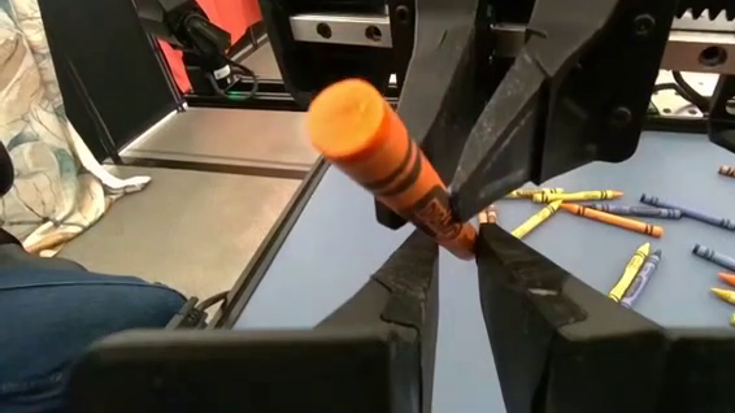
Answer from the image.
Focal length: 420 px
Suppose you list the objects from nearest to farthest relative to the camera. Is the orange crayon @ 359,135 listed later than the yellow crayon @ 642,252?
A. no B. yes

A.

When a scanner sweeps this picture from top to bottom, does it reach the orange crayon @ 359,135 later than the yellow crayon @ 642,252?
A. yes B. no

B.

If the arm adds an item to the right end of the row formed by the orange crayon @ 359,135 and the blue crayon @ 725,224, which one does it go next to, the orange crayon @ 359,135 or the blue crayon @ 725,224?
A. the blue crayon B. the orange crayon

A.

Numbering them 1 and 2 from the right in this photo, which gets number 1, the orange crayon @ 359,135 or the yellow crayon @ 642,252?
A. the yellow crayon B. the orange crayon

A.

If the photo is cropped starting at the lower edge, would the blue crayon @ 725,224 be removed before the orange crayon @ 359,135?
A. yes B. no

A.

